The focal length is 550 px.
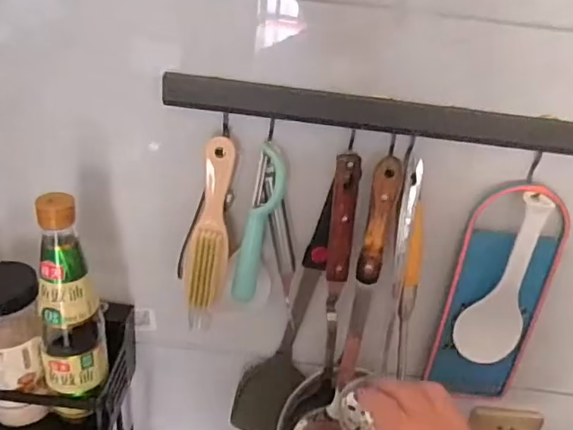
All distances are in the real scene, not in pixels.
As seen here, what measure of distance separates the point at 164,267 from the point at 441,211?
31.2 cm

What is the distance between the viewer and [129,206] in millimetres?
585

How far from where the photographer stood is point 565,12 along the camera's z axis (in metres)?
0.474

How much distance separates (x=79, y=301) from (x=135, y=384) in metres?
0.219

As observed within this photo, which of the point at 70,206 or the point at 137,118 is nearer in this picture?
the point at 70,206

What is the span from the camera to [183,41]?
53.6 cm

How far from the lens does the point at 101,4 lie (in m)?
0.516

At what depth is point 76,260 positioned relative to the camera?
19.49 inches

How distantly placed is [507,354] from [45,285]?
479 mm

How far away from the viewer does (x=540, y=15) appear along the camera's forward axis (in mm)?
477

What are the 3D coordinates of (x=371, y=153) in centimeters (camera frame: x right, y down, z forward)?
(8.2, -5.9, 52.7)

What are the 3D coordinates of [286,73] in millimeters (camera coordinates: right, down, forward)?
(0, -137, 533)

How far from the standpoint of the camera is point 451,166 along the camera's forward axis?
52.7 cm

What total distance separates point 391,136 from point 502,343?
25.9 centimetres

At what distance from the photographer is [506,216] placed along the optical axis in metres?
0.559

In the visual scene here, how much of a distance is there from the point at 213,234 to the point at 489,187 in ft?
0.896

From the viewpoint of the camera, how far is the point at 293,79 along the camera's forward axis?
0.535 m

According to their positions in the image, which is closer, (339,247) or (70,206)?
(70,206)

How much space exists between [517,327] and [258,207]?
30.2 cm

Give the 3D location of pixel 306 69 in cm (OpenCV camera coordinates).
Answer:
(2.0, -14.2, 53.3)
